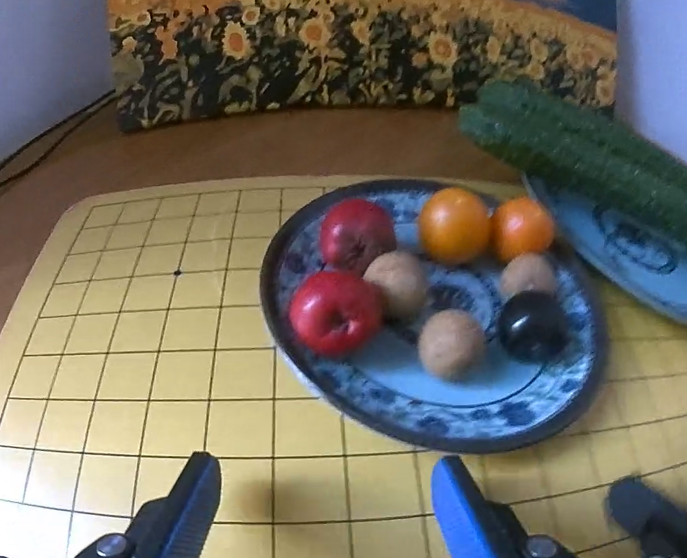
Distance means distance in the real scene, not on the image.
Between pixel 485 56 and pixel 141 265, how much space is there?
338 millimetres

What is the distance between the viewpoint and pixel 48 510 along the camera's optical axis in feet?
0.343

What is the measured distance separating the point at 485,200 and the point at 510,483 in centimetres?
14.5

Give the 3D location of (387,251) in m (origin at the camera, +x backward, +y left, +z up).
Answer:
(-0.170, -0.018, 0.011)

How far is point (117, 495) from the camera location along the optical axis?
11.3 centimetres

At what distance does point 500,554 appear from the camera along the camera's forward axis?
65 mm

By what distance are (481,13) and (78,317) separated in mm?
391

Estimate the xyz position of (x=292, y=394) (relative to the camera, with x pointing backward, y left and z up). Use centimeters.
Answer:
(-14.6, 1.8, -4.1)

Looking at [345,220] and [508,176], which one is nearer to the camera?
[345,220]

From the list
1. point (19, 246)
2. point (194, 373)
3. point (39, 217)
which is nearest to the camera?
point (194, 373)

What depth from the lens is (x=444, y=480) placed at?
10.1 centimetres

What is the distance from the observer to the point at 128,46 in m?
0.279

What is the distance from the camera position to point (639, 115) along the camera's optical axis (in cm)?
42.0

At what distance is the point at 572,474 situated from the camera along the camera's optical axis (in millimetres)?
127

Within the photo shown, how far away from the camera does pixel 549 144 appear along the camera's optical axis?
210mm

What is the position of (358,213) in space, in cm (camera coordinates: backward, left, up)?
(-16.9, -0.6, 2.6)

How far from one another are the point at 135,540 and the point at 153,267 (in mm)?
147

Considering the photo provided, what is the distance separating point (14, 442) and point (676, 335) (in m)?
0.322

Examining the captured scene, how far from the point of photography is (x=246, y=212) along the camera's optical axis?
22.2 centimetres

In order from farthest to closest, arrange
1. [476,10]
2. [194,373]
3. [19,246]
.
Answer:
1. [476,10]
2. [19,246]
3. [194,373]

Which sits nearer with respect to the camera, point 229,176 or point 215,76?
point 229,176

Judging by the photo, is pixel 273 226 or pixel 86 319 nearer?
pixel 86 319

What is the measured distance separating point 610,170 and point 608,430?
0.145 metres
